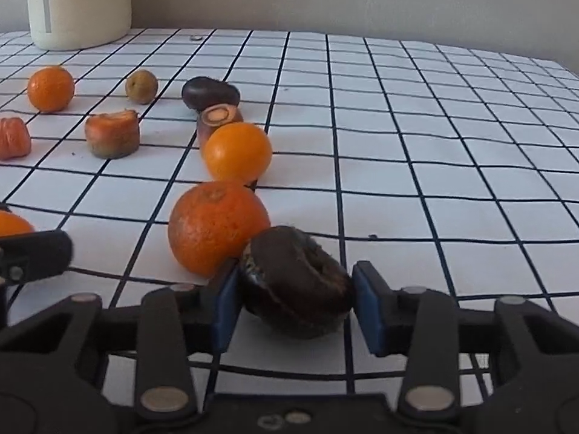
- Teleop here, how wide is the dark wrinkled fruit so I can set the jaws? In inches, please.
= 1.4
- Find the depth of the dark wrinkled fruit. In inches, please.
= 5.0
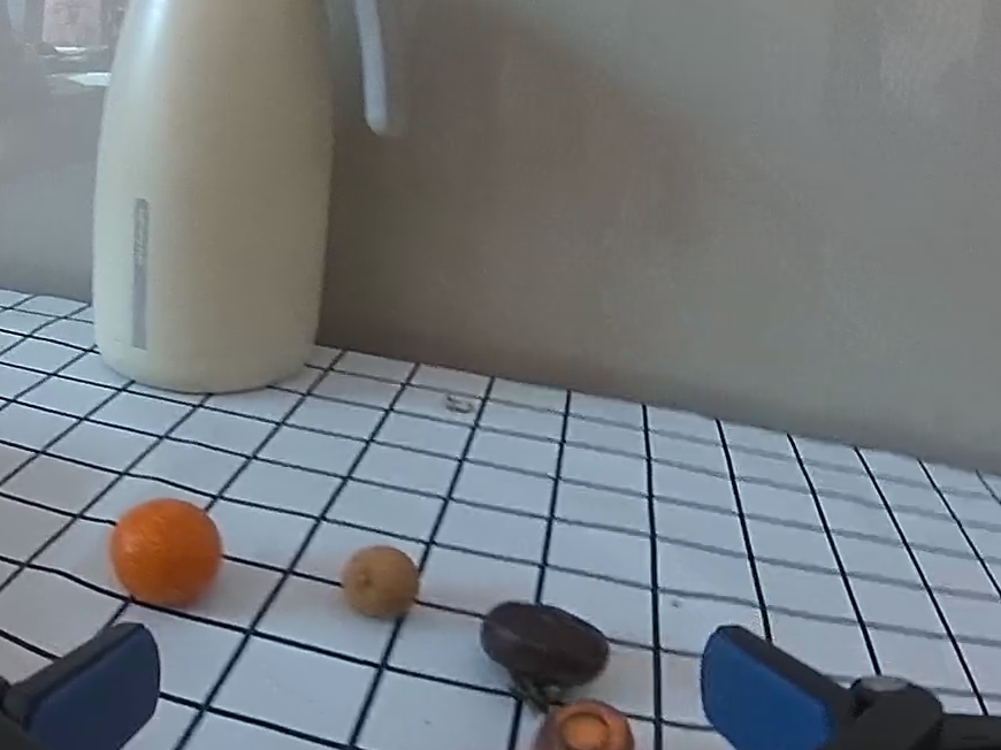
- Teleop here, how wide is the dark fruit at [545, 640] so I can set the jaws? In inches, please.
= 1.5
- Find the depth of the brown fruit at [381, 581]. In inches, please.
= 11.7
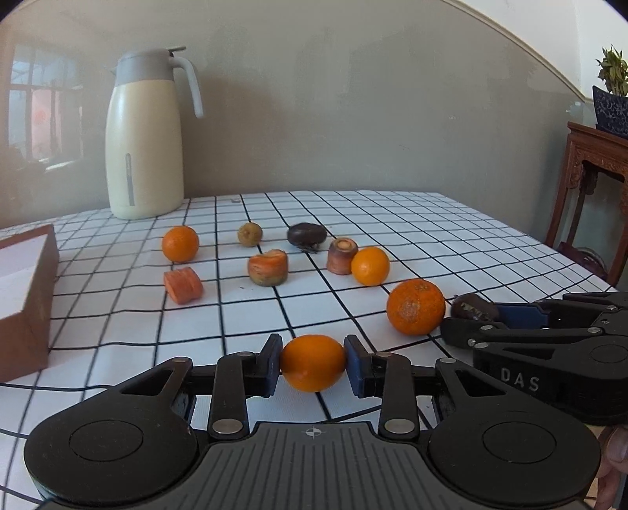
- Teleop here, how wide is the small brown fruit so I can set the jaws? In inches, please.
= 1.1
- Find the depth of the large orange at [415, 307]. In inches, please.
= 7.4
